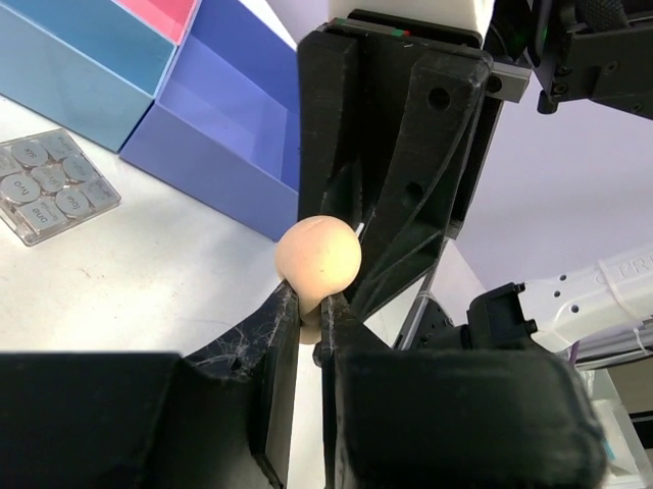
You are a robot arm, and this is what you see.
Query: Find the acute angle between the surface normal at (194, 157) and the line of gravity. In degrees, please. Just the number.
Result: 89
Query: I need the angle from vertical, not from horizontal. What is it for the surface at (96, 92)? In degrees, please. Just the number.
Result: 1
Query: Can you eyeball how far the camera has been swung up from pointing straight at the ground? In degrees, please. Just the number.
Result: 55
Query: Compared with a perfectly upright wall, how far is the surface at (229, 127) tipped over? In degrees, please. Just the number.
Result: 89
